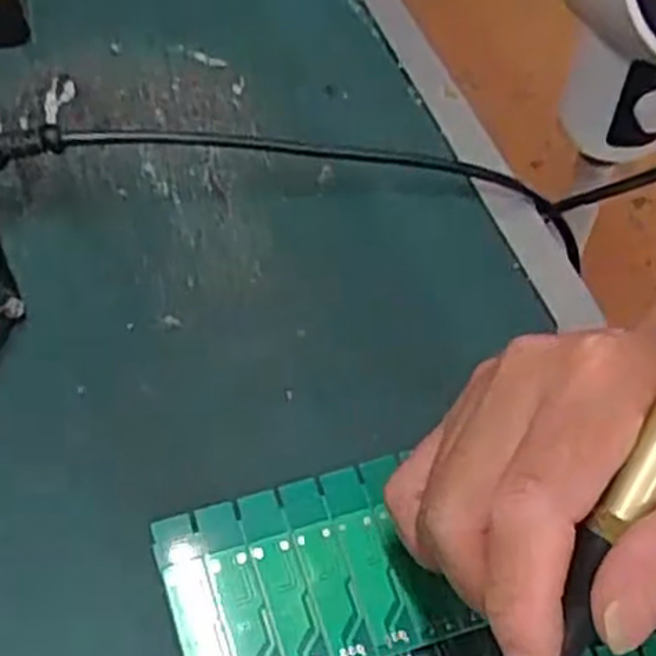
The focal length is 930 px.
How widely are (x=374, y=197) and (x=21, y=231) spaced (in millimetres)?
142

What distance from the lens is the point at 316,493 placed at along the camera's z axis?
0.298 m

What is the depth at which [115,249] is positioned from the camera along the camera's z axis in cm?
38.1

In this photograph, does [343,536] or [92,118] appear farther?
[92,118]

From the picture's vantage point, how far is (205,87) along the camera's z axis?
17.10 inches

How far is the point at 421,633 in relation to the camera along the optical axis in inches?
10.84

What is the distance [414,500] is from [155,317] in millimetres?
143

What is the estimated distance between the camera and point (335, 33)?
462 millimetres

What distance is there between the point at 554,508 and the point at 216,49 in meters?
0.318

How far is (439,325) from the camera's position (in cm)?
36.8

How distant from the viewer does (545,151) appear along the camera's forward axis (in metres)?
1.510

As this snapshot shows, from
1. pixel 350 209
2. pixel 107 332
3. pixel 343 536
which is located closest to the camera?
pixel 343 536

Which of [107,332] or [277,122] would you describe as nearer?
[107,332]

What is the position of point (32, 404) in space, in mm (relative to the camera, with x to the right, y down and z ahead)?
(-103, 28, 330)

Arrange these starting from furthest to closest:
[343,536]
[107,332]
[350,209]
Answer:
1. [350,209]
2. [107,332]
3. [343,536]

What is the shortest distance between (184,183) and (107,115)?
2.03 inches

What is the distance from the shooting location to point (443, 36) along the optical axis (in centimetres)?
174.9

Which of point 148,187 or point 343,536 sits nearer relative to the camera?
point 343,536

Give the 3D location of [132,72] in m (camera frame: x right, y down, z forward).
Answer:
(-0.086, -0.110, 0.439)

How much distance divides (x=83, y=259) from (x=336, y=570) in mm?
167

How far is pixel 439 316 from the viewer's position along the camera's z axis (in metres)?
0.369

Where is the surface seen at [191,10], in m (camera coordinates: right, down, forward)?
(-0.064, -0.148, 0.474)

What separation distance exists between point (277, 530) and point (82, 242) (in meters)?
0.155
